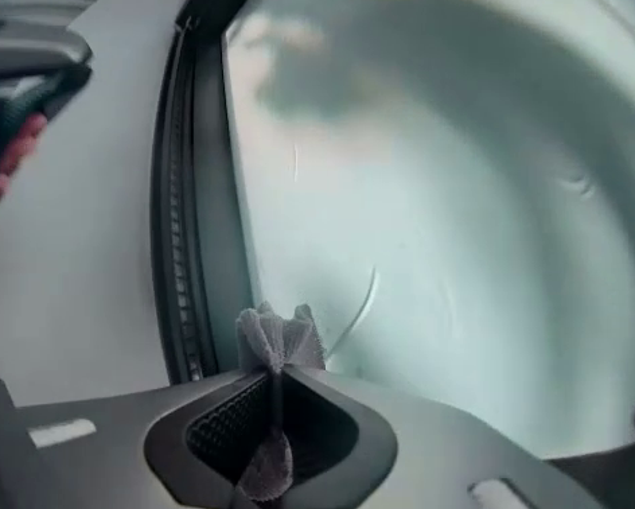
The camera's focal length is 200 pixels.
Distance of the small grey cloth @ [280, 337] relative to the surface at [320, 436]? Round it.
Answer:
about 2 inches
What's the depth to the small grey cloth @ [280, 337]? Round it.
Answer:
about 4 inches
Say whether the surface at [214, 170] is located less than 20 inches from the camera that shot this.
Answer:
yep
